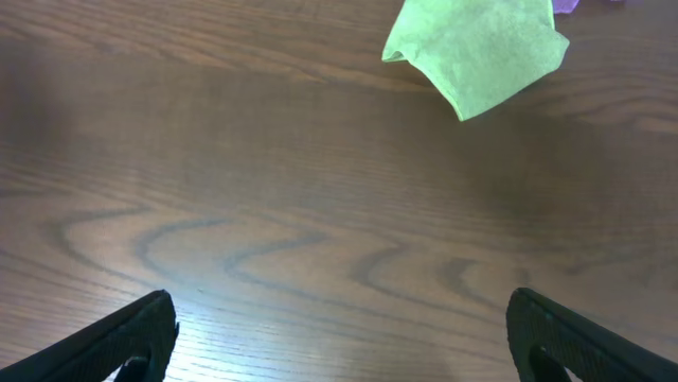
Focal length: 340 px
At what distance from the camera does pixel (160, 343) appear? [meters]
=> 0.088 meters
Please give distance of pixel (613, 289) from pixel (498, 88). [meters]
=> 0.246 meters
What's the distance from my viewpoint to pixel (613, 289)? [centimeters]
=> 35.9 centimeters
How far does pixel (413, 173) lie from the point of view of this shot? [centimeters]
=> 38.5 centimeters
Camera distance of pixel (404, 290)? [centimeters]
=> 35.8 centimeters
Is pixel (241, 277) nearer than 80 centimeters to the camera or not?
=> Yes
